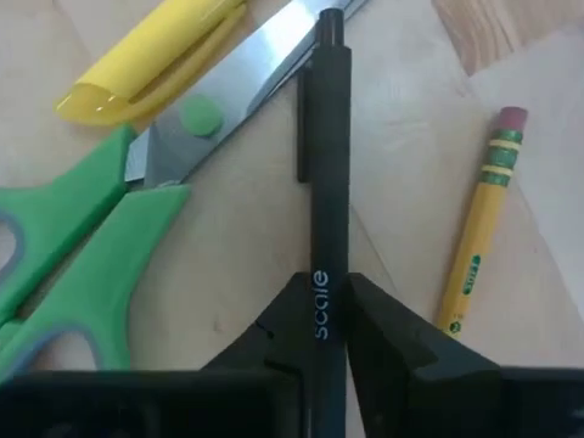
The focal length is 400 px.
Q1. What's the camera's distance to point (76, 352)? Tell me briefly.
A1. About 11.0 centimeters.

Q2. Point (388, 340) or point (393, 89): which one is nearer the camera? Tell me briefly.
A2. Looks like point (388, 340).

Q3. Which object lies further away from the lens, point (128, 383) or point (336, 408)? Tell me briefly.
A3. Point (336, 408), by depth.

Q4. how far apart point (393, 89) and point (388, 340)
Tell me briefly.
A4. roughly 6.9 centimeters

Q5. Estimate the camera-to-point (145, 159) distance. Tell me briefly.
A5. It's about 10.1 centimeters away.

